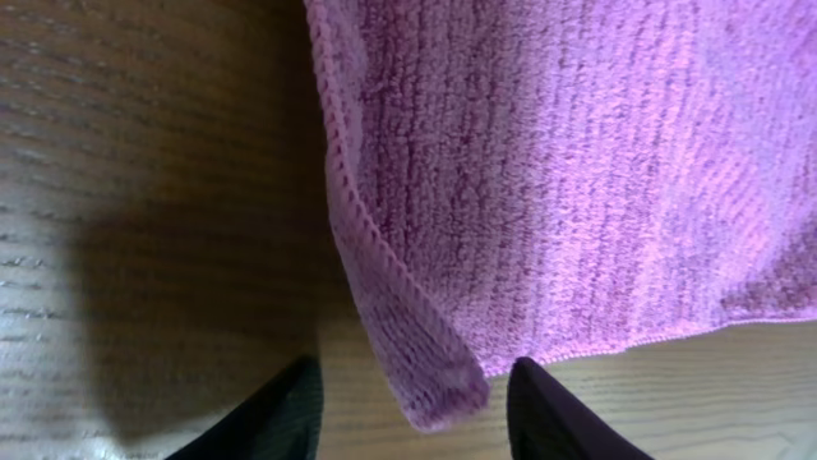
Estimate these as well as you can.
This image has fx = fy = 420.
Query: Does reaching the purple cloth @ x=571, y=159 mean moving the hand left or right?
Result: Right.
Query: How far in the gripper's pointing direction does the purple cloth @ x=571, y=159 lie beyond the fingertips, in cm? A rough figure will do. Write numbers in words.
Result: Four centimetres.
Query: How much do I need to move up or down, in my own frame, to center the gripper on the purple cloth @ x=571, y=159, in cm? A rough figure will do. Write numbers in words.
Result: Four centimetres up.
